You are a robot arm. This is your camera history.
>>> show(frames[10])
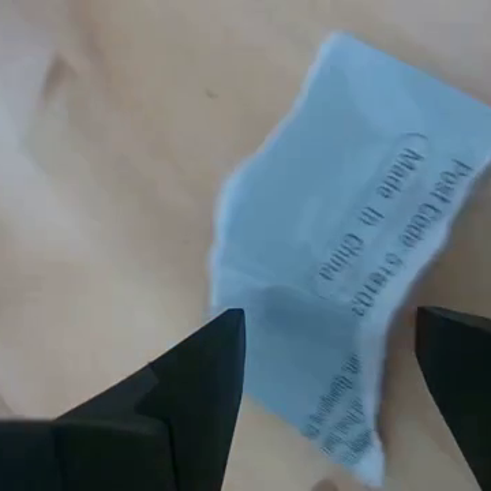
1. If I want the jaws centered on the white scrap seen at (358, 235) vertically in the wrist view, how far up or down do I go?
2.1 cm up
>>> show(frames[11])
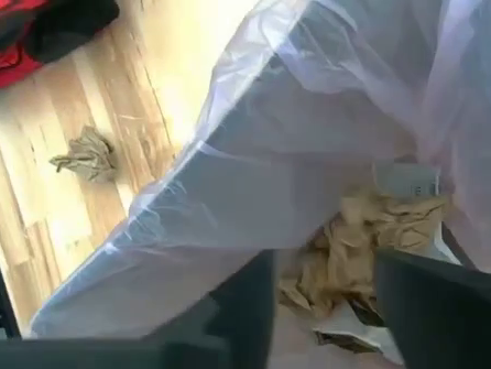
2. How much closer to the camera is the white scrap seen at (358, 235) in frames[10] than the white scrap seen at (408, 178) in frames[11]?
9.1 cm
